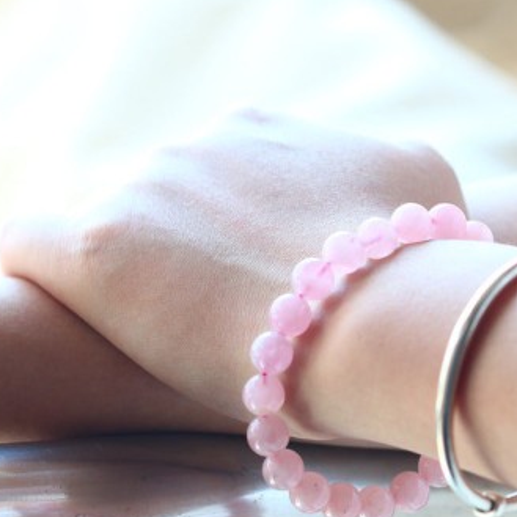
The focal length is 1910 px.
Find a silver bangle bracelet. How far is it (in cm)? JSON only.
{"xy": [454, 373], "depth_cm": 40.4}
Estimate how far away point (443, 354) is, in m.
0.413
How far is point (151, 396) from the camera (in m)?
0.496
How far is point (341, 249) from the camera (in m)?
0.452
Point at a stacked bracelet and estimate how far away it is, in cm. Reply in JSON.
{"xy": [299, 322], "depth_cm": 45.0}
